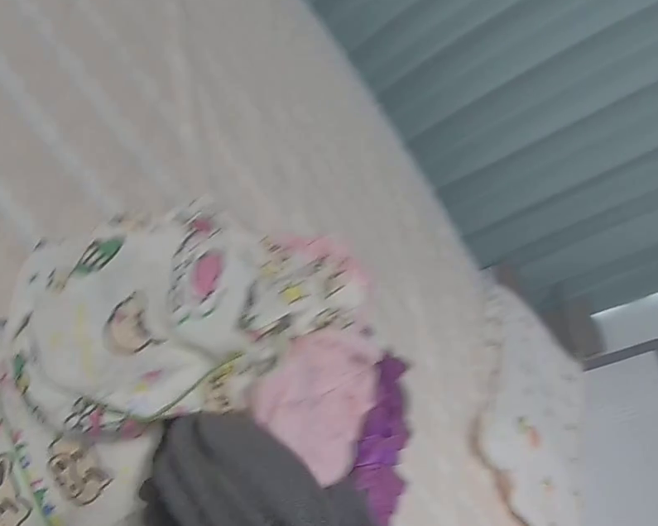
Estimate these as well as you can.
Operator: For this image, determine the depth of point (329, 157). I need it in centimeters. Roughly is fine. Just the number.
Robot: 75
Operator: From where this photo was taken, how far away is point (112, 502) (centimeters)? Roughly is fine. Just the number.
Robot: 24
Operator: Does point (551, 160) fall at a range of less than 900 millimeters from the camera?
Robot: No
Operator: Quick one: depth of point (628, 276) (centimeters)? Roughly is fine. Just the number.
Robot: 146
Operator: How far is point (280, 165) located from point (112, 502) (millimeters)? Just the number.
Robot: 476
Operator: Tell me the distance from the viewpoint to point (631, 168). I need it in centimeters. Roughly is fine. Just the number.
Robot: 129
